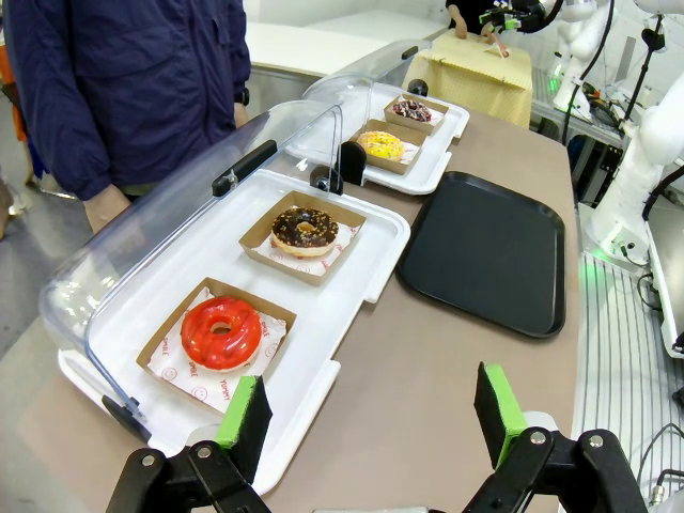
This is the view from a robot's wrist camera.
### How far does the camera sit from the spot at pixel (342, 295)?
Maybe 501 mm.

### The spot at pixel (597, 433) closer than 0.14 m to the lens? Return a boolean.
true

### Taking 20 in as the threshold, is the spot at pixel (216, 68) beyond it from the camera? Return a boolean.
true

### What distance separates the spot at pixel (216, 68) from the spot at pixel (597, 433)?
It's about 747 mm.

